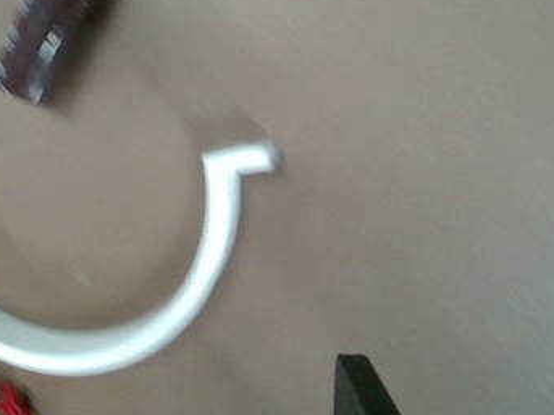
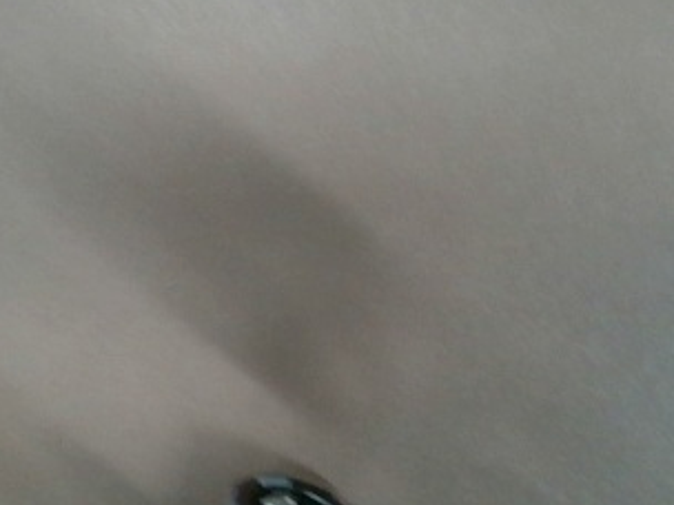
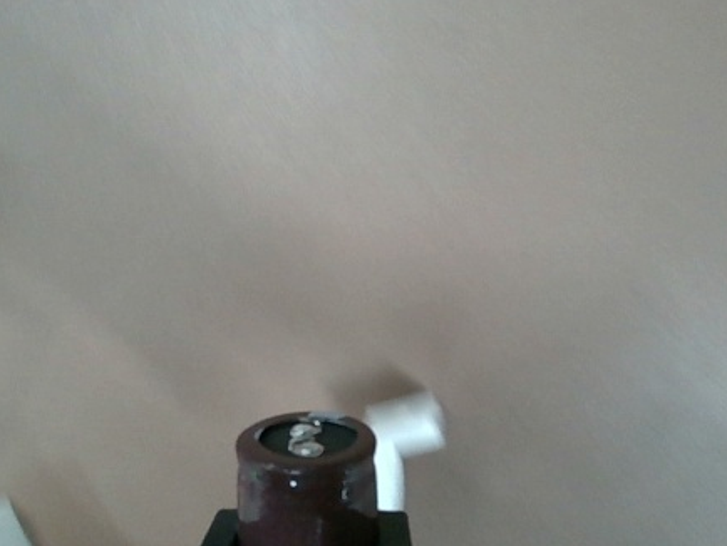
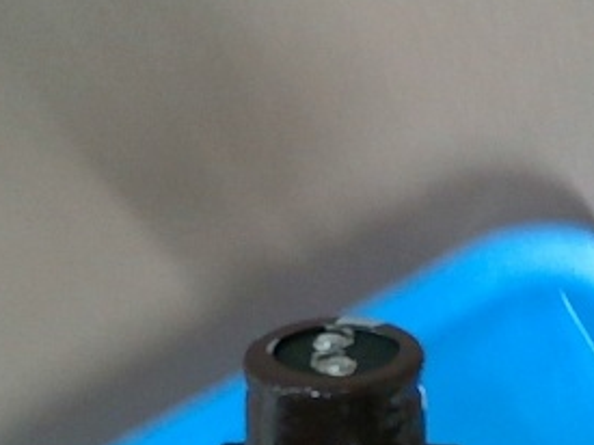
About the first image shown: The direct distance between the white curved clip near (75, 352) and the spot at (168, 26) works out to 156 mm.
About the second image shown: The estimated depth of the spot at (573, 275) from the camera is 184 mm.
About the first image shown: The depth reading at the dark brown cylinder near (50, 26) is 241 mm.
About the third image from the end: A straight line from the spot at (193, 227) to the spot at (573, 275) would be 80 mm long.
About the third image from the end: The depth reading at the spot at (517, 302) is 185 mm.
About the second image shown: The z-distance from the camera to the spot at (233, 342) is 188 mm.
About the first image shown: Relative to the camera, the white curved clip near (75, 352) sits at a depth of 289 mm.
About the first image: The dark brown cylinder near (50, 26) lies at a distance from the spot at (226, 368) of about 174 mm.
